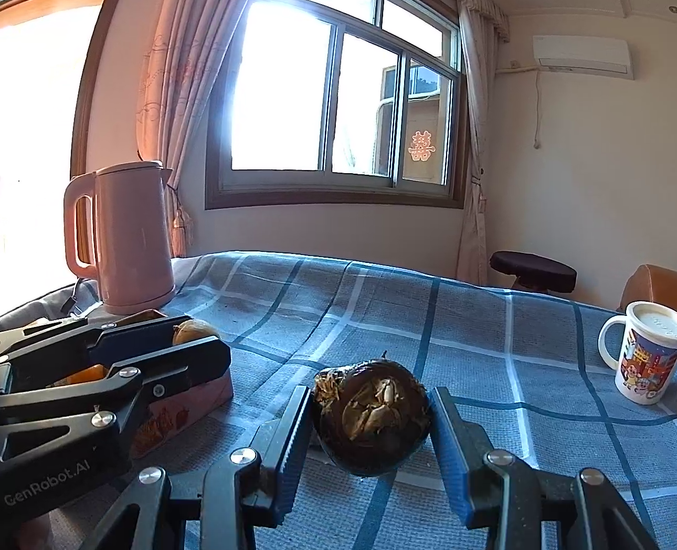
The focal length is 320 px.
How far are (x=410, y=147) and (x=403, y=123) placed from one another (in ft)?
0.829

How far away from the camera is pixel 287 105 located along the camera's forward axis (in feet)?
4.515

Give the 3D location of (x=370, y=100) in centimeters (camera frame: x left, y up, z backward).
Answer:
(-16.4, 102.5, -168.2)

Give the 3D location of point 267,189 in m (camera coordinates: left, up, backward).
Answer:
(0.310, 0.372, -1.346)

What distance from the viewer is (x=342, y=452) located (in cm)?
9.6

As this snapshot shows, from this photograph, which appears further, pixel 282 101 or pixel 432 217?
pixel 432 217

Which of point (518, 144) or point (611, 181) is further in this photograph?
point (518, 144)

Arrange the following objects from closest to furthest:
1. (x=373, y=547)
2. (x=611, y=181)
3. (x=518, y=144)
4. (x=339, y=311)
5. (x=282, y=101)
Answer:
(x=373, y=547) → (x=339, y=311) → (x=282, y=101) → (x=611, y=181) → (x=518, y=144)

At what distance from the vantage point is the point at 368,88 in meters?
1.647

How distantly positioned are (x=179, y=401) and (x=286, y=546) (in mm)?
135

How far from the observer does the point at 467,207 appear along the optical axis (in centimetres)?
226.5

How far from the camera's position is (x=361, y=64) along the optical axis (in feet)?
5.108

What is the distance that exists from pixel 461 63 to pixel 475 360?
248.0 centimetres

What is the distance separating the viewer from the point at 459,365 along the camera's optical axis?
0.326 m

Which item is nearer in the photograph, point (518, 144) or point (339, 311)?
point (339, 311)

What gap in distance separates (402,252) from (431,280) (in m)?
1.576

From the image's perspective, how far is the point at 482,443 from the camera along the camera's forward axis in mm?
77

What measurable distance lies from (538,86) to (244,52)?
2.131m

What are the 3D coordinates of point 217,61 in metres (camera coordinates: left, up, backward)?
(0.455, 0.790, -0.930)

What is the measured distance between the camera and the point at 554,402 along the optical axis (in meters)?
0.250

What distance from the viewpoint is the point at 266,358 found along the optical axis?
0.330 m

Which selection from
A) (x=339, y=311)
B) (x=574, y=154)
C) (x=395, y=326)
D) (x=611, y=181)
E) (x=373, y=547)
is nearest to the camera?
(x=373, y=547)

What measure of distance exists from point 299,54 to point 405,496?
170.9 centimetres
